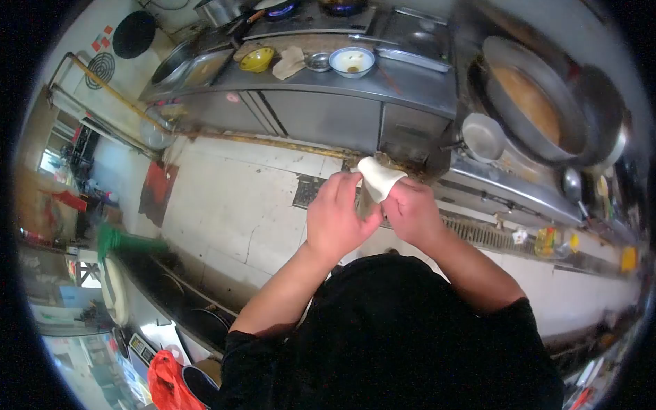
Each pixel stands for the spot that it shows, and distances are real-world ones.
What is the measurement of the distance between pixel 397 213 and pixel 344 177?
9.1 cm

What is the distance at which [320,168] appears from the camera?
155.3cm

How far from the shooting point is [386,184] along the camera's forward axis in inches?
11.26

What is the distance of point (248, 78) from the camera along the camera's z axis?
0.98 meters

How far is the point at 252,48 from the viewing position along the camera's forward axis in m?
0.95

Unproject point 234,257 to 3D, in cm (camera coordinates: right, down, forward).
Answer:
(-74.3, 41.3, 154.9)

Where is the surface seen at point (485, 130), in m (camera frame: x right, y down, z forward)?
(0.711, -0.341, 0.730)

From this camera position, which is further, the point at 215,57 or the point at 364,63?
the point at 215,57

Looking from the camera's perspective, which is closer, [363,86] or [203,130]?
[363,86]

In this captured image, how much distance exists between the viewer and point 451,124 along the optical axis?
2.581ft

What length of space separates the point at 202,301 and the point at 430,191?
1457mm

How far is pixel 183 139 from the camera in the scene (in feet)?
6.06

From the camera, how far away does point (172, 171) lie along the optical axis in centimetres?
180.2

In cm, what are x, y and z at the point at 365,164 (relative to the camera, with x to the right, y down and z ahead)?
(5.4, -6.0, 30.7)

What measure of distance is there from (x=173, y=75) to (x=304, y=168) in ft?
4.84

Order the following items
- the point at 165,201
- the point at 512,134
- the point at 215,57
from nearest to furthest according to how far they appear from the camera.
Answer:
the point at 512,134
the point at 215,57
the point at 165,201

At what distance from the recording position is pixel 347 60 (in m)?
0.79

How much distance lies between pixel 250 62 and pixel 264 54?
3.54 inches

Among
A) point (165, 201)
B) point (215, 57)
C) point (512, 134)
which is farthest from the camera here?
point (165, 201)

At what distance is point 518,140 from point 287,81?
121.2 cm

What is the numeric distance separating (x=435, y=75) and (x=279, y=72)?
73.5 cm

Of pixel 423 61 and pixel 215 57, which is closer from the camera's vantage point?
pixel 423 61

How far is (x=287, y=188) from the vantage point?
156.7 centimetres
